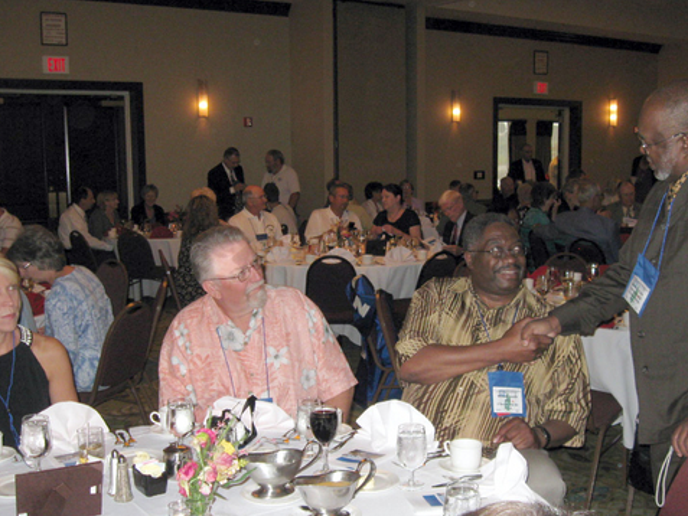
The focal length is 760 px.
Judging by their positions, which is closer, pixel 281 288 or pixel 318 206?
pixel 281 288

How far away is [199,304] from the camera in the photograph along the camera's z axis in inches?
111

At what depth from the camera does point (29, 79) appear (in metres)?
10.3

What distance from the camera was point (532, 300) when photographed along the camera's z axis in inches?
110

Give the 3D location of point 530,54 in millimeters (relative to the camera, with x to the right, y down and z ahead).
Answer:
(3571, -3911, 14547)

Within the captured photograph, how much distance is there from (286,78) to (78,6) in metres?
3.11

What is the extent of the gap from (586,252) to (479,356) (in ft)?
13.9

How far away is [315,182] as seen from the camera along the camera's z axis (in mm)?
11548

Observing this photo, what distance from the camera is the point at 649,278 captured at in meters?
2.42

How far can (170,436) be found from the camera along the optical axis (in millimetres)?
2303

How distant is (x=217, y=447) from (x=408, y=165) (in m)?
10.9

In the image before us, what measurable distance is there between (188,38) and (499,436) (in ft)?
32.6

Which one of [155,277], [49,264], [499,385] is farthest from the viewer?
[155,277]

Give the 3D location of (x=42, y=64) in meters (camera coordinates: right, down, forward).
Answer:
(-3.99, -2.57, 10.37)

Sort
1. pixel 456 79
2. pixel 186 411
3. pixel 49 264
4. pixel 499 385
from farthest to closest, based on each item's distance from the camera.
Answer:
1. pixel 456 79
2. pixel 49 264
3. pixel 499 385
4. pixel 186 411

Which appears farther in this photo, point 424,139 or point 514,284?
point 424,139

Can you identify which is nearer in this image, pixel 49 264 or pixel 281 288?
pixel 281 288

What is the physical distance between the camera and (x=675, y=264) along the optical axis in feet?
7.75

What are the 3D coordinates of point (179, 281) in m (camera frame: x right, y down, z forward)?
(-1.32, 0.19, 6.15)

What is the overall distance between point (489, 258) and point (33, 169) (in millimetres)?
9501

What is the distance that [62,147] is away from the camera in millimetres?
10976

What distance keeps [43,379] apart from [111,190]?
822 centimetres

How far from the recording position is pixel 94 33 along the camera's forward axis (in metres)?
10.6
